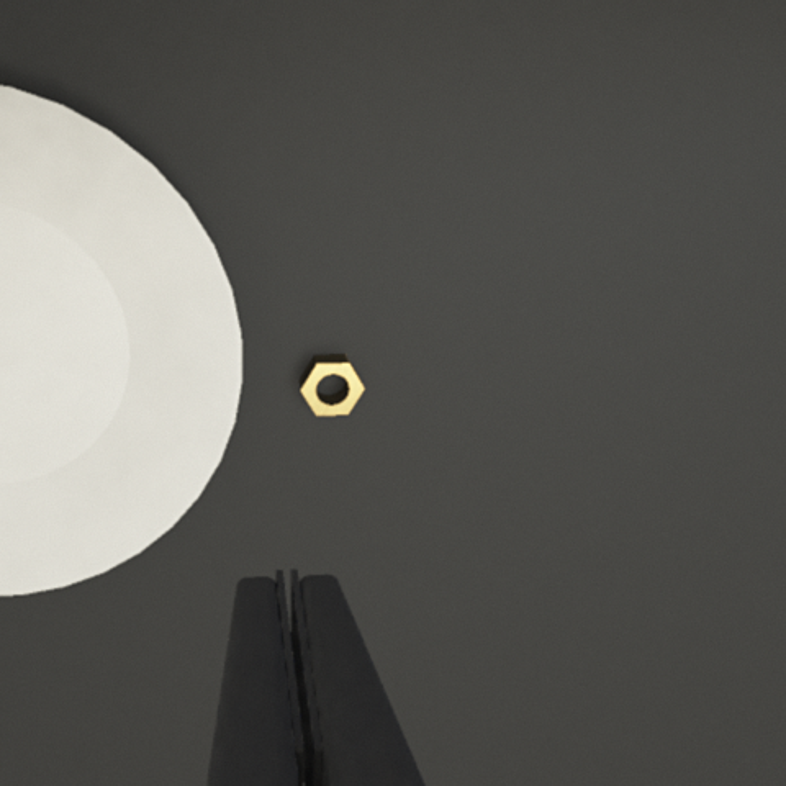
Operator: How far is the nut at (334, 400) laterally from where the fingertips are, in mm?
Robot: right: 45 mm
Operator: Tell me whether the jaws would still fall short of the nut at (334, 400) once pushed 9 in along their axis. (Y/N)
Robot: Y
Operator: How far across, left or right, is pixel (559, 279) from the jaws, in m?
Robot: right: 0.149 m
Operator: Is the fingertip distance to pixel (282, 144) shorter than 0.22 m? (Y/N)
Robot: N
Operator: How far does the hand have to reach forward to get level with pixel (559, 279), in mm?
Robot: approximately 313 mm
